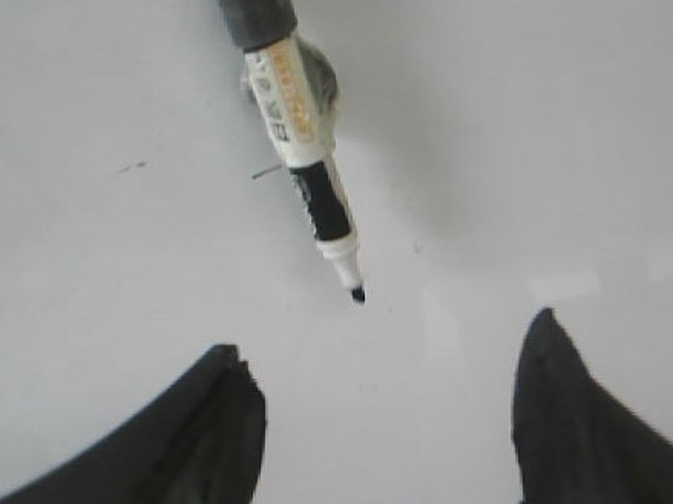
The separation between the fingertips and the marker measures 13.3 centimetres.
